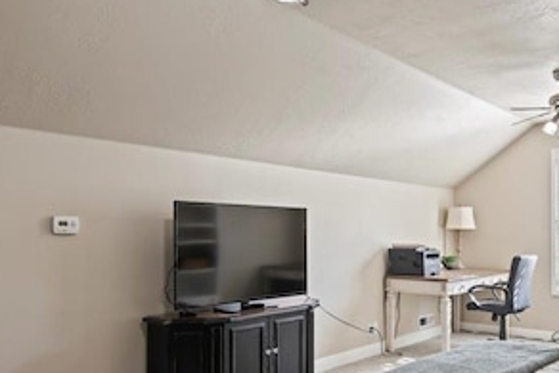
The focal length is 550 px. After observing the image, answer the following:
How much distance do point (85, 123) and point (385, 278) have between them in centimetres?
338

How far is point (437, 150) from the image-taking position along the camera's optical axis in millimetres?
5549

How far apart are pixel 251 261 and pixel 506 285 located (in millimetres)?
2770

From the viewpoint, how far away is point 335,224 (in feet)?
16.6

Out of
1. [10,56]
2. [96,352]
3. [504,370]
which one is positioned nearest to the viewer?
[504,370]

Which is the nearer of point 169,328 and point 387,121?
point 169,328

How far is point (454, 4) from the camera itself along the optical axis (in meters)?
3.03

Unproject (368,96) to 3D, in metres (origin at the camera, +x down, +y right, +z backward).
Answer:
(-0.67, 0.70, -4.20)

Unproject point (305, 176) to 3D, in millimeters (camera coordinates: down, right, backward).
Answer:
(-65, 252, -4841)

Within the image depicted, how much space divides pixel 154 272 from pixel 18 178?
3.26ft

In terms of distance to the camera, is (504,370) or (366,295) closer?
(504,370)

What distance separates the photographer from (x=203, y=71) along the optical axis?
3.38 metres

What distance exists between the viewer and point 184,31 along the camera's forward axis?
3.07 meters

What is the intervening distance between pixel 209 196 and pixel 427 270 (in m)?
2.46

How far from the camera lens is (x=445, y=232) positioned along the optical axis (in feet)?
21.4

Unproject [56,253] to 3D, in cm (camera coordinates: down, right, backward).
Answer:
(40, -126, -328)

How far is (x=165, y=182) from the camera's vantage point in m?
3.84

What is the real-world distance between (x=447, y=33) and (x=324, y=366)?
2975 millimetres

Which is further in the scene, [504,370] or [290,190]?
[290,190]

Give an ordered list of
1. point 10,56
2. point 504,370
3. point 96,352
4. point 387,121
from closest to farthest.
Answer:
point 504,370 → point 10,56 → point 96,352 → point 387,121

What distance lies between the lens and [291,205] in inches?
185

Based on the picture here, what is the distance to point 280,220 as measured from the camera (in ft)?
13.7

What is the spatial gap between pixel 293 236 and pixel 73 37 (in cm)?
209
